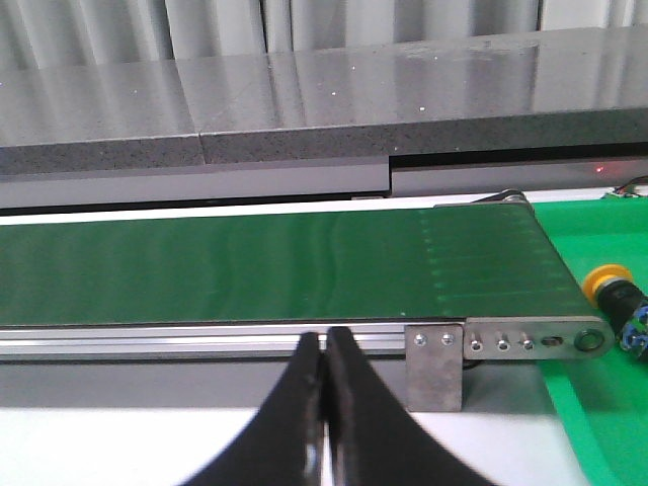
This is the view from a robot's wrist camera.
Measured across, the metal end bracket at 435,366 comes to 3 centimetres.
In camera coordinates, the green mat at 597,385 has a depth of 31 centimetres.
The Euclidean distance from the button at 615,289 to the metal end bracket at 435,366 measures 15 centimetres.
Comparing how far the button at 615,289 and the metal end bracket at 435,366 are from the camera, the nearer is the metal end bracket.
